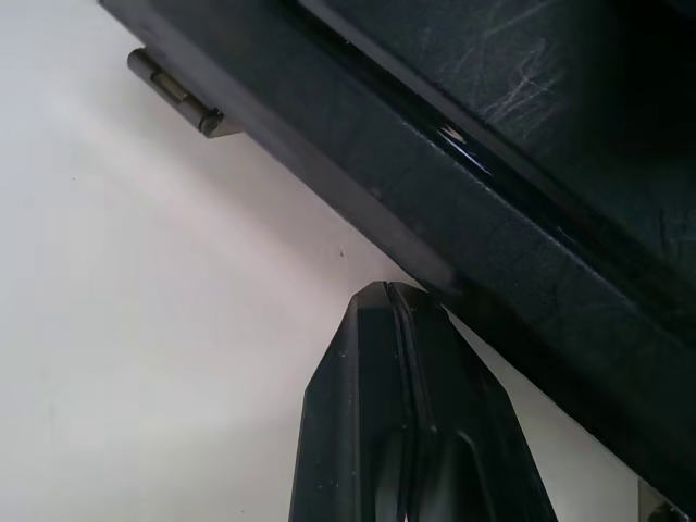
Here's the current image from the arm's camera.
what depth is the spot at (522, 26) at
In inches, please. about 2.3 in
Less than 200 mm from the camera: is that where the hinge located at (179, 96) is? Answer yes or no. yes
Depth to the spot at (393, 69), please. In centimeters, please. about 6.4 cm
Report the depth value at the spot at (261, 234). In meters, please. about 0.103 m
